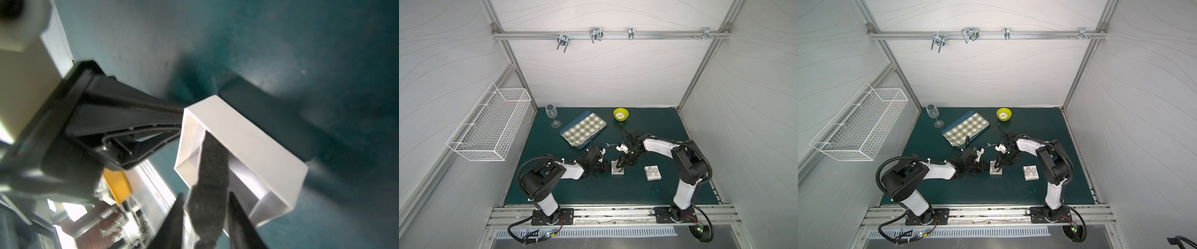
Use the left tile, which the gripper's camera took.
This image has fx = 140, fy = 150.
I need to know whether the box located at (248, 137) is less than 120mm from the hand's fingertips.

yes

